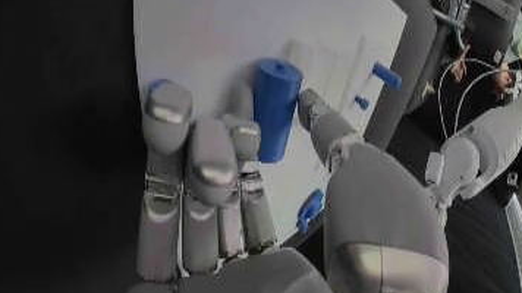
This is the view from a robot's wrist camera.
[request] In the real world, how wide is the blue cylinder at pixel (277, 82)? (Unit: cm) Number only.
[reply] 2.8
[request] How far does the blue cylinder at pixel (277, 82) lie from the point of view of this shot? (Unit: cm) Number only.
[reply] 12.8
